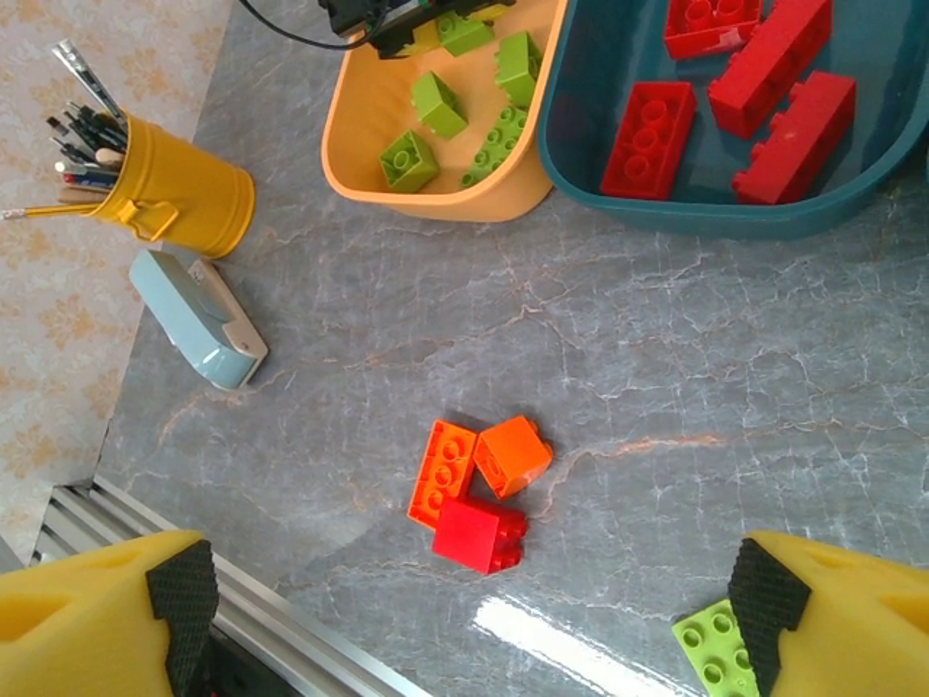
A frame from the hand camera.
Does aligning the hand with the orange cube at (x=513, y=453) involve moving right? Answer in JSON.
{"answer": true}

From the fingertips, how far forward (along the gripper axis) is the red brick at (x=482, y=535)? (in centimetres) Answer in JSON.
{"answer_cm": 16.1}

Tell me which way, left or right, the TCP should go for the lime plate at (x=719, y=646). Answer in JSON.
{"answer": "right"}

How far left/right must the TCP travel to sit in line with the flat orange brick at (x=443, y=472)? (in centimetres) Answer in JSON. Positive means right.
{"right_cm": -1.7}

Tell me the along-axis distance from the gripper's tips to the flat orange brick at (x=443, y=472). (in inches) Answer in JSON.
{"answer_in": 8.4}

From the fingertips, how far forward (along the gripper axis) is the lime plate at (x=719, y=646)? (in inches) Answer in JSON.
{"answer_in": 4.0}

